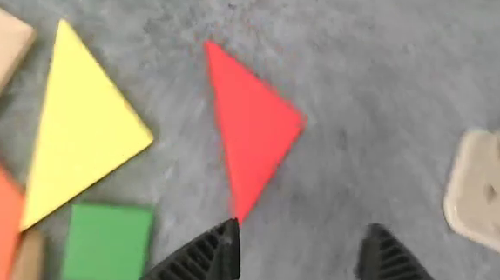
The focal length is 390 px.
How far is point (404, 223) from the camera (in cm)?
25.2
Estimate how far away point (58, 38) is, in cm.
18.4
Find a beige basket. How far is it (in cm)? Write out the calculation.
Pixel: (497, 195)
Opposite edges: (492, 131), (492, 248)
Span in pixels = 248 - 131 = 117 px
True span ≈ 7.3 cm
Depth = focal length × true span / span in pixels = 390 × 7.3 / 117 = 24.3 cm
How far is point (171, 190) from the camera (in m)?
0.21
